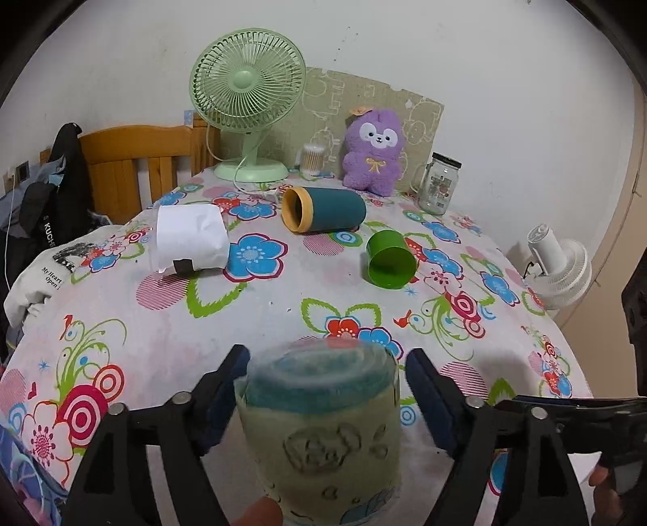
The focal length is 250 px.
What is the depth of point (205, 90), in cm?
30.7
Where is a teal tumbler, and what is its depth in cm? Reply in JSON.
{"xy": [323, 210], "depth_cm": 30.7}
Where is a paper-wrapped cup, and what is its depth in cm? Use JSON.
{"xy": [190, 239], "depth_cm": 18.9}
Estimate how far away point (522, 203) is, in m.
0.62
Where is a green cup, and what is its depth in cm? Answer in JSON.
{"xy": [390, 258], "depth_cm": 26.8}
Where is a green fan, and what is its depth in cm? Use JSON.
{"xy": [248, 101], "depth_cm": 33.6}
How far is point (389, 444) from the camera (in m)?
0.08
